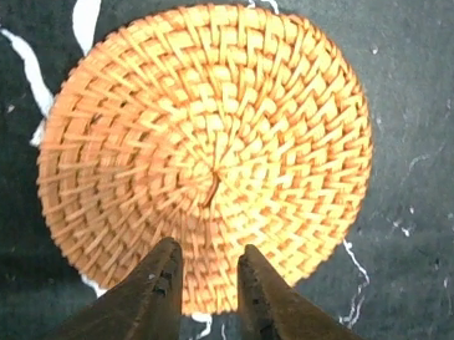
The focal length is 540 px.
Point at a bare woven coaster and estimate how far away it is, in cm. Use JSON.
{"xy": [208, 138], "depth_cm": 15.5}
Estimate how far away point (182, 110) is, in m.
0.15
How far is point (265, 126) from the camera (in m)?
0.16
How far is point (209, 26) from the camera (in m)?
0.14
